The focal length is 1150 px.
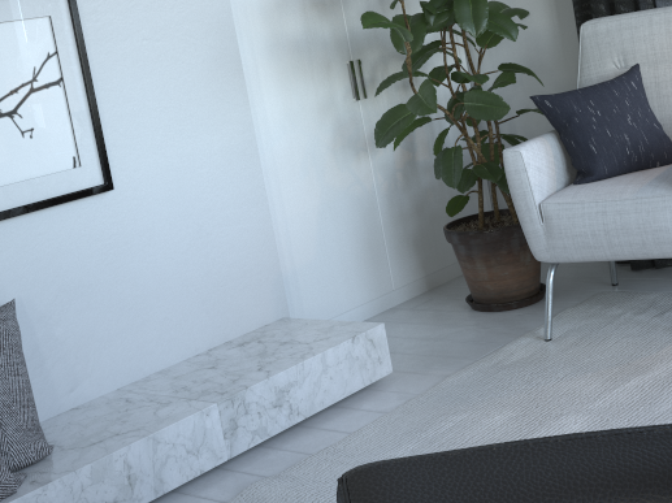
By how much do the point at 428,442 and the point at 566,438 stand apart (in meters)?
1.29

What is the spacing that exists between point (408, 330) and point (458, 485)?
225 centimetres

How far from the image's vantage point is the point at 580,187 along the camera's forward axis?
3.07 meters

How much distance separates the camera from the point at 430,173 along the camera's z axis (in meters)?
3.96

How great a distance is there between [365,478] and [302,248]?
2254 mm

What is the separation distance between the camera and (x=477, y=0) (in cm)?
323

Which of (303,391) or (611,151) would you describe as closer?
(303,391)

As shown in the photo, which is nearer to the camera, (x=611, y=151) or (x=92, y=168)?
(x=92, y=168)

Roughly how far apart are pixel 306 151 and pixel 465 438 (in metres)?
1.26

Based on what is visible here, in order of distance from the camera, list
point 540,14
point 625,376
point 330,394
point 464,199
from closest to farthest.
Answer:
1. point 625,376
2. point 330,394
3. point 464,199
4. point 540,14

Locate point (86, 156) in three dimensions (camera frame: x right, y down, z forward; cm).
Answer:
(-61, -23, 283)

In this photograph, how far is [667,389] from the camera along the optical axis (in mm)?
2598

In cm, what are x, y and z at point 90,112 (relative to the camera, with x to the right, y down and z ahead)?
(-60, -34, 284)

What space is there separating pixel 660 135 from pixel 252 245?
1.17 metres

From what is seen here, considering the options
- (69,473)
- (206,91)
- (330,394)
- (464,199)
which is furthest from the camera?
(464,199)

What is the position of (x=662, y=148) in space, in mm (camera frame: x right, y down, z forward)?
(898, -280, 3126)

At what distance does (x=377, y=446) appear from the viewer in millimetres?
2624

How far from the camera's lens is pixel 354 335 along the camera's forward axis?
2988mm

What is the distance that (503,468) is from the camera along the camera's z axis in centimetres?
128

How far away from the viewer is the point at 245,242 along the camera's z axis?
10.6 feet

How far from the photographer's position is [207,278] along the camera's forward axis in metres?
3.13

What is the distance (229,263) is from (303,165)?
487 millimetres
